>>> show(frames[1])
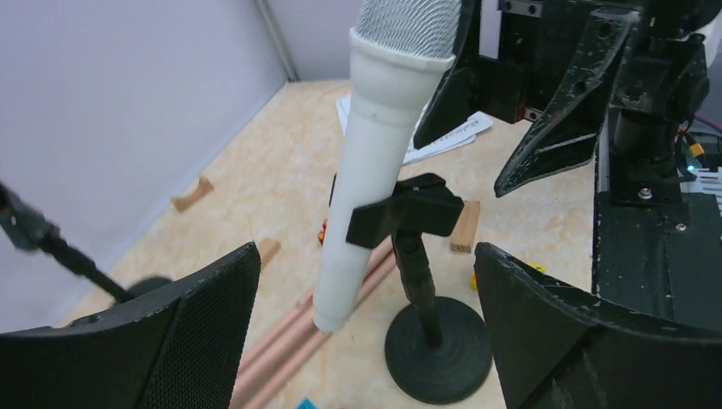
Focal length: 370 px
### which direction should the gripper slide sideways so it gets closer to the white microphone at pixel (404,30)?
right

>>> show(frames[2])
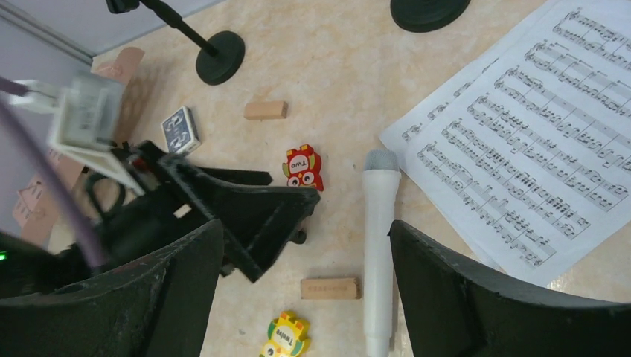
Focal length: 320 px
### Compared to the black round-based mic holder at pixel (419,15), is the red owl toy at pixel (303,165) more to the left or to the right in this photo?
left

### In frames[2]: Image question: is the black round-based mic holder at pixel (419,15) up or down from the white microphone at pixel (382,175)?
up

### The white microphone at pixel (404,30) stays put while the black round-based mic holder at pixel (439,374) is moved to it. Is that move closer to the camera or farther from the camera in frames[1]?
closer

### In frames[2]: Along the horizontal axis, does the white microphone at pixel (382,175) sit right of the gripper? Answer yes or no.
yes

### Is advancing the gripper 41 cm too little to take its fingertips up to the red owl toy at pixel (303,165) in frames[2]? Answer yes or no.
no

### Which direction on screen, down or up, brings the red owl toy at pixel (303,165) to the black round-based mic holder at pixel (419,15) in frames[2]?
up

